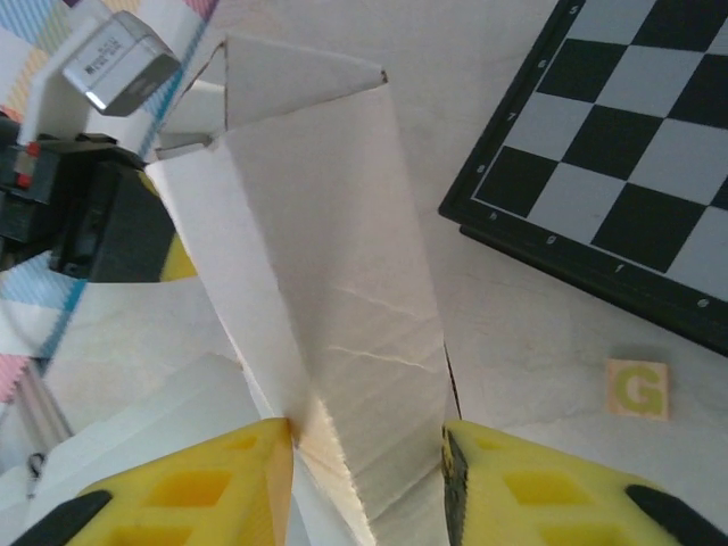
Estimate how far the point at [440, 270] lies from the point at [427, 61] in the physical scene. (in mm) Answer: 199
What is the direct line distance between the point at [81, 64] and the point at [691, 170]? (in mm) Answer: 300
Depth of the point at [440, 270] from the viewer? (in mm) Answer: 342
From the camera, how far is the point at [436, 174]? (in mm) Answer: 366
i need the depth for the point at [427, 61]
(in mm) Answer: 403
